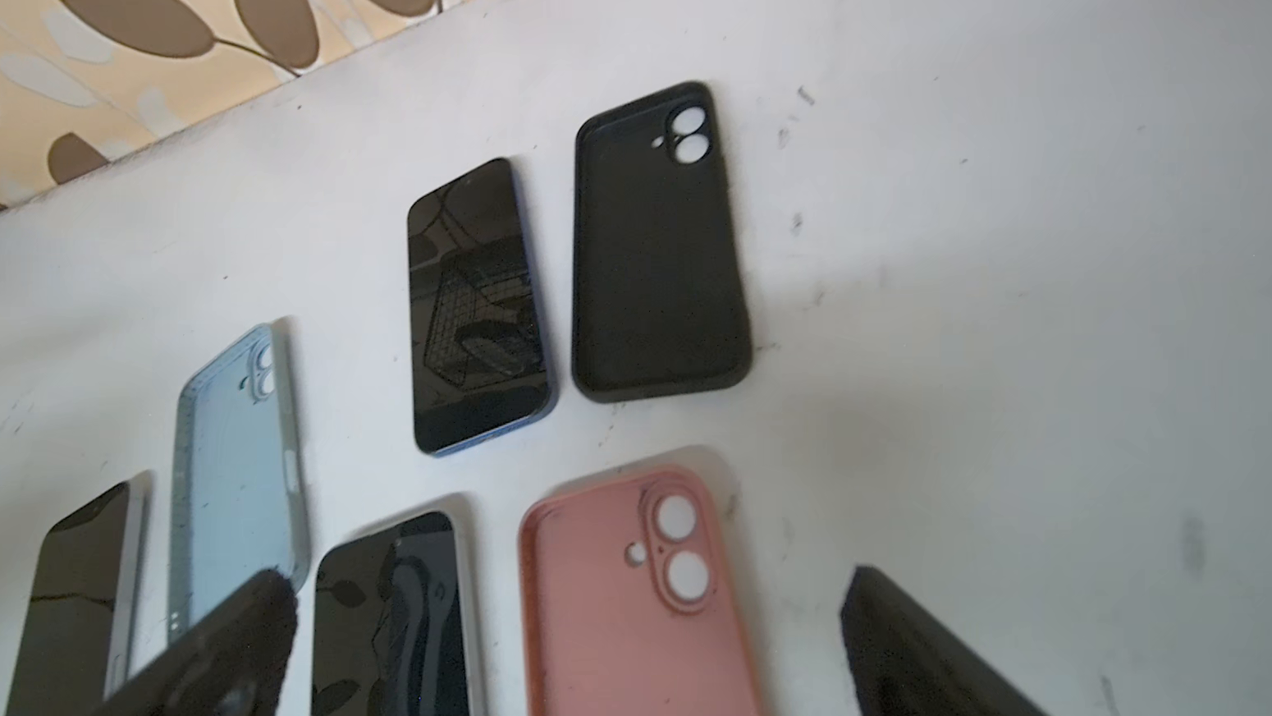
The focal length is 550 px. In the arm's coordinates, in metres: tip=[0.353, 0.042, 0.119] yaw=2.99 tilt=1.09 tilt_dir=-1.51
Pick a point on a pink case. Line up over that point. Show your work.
Pink case: at (629, 643)
Going straight down, the gripper lands at: (685, 635)
Gap right in the picture ≈ -0.019 m
Gap up in the picture ≈ -0.001 m
Picture right, in the arm's axes = (cos(yaw), sin(yaw)) = (cos(2.99), sin(2.99)) = (-0.989, 0.151)
Picture up, in the arm's axes = (-sin(yaw), cos(yaw)) = (-0.151, -0.989)
Move = gap right × picture right + gap up × picture up = -0.019 × (-0.989, 0.151) + (-0.001) × (-0.151, -0.989) = (0.019, -0.002) m
New position = tip + move = (0.353, 0.042) + (0.019, -0.002) = (0.372, 0.040) m
Length of the move = √(0.019² + (-0.002)²) = 0.019 m
Already lined up (within 0.02 m)? 0.019 < 0.02, so yes
